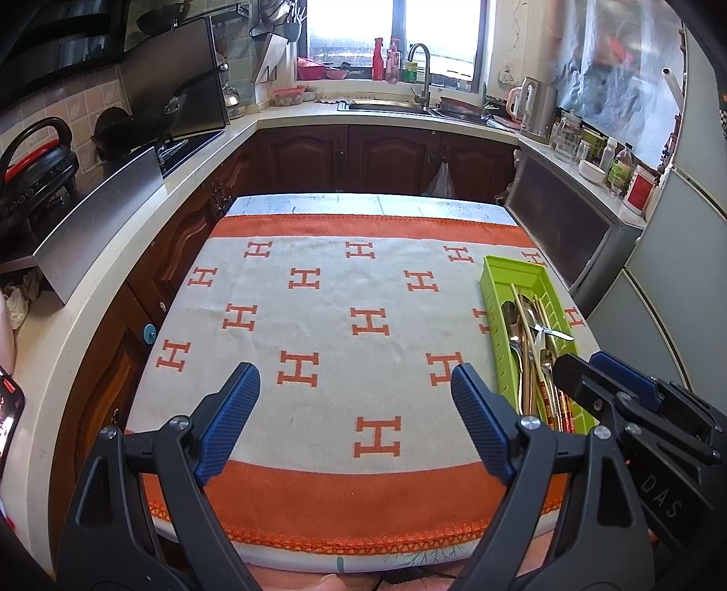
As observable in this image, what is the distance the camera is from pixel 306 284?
403 millimetres

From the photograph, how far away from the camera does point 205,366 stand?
0.297 m

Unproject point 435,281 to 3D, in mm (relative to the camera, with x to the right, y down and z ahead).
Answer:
(121, -6, 418)

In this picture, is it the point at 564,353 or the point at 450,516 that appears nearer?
the point at 450,516

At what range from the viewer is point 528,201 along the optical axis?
0.939 metres

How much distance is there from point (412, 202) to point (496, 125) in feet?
2.961

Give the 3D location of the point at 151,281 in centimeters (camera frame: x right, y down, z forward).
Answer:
(-37.0, -0.7, 40.7)

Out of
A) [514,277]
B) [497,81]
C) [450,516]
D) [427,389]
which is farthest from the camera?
[497,81]

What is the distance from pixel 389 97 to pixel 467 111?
0.462 metres

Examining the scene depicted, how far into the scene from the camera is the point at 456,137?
0.954m

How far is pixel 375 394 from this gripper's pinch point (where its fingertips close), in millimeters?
179

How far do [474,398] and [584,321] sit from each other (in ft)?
1.454

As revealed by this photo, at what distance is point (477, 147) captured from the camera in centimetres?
97.5

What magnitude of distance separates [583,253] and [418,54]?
1291 millimetres

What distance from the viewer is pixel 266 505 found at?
193mm

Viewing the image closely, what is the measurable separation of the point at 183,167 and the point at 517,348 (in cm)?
75.3

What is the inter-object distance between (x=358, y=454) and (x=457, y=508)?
117 mm

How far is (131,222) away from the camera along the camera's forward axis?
14.23 inches

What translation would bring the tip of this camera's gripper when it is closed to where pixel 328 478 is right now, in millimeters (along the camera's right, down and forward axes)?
(-27, 149, 89)

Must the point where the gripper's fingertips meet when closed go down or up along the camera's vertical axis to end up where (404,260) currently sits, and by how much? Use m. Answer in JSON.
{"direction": "up", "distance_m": 0.075}

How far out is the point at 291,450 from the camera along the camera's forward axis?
238mm

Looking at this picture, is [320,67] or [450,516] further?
[320,67]

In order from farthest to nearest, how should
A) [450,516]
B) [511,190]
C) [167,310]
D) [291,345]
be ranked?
[511,190], [167,310], [291,345], [450,516]

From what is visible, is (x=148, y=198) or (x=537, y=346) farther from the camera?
(x=148, y=198)

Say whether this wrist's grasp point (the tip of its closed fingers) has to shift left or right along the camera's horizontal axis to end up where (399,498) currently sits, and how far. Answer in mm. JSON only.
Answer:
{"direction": "right", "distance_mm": 41}

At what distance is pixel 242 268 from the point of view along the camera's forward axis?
0.425 m

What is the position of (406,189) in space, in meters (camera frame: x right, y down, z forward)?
(0.211, -0.400, 1.113)
